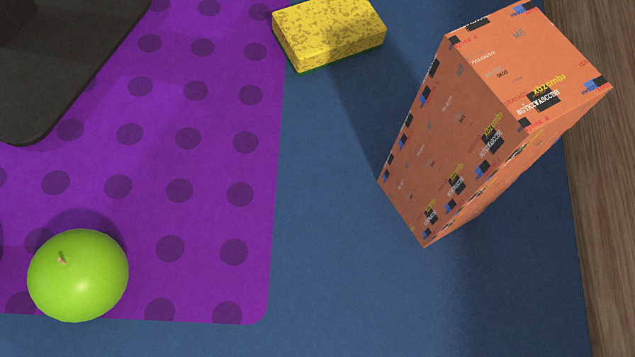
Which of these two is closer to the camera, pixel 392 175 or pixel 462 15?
pixel 392 175

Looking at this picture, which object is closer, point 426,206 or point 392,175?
point 426,206

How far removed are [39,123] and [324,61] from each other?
0.277m

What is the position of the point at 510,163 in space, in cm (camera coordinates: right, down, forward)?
(12.3, -0.9, 32.2)

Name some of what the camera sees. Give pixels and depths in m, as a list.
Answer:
- sponge (327, 32): 0.513 m
- box (485, 117): 0.296 m

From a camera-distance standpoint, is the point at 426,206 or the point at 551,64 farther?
the point at 426,206

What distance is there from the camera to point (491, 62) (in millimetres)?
289

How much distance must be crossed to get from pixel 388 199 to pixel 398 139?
87 mm

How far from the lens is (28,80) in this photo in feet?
1.586

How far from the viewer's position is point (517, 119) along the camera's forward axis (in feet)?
0.900

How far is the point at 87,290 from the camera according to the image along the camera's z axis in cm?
36.0

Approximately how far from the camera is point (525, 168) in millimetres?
380

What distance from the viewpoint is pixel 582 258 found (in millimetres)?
480

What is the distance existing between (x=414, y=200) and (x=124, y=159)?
265mm

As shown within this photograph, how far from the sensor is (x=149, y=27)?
1.753ft

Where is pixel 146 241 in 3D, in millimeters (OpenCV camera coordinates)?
(-148, 55, 437)

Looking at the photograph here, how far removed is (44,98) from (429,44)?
395 millimetres

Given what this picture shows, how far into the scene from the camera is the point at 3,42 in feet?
1.621
